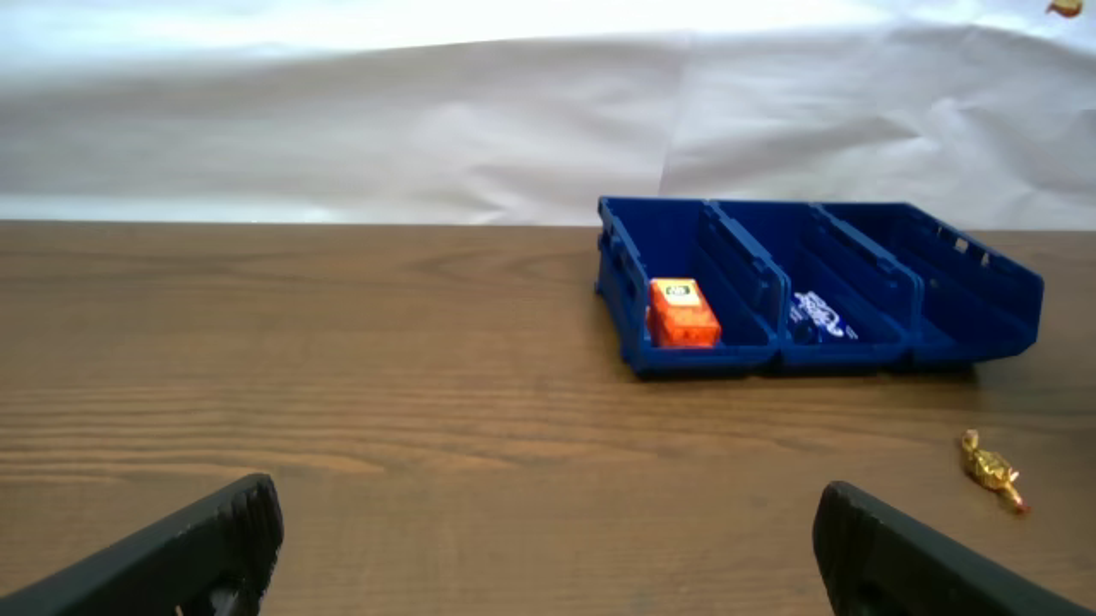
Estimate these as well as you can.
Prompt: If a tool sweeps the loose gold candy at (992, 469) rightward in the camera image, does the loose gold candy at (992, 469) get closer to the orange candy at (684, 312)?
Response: No.

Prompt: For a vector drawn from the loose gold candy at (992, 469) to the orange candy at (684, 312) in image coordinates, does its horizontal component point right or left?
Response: Left.

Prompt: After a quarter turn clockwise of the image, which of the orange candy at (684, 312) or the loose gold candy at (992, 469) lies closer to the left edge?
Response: The loose gold candy.

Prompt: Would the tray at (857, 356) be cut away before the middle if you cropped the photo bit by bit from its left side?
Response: No.

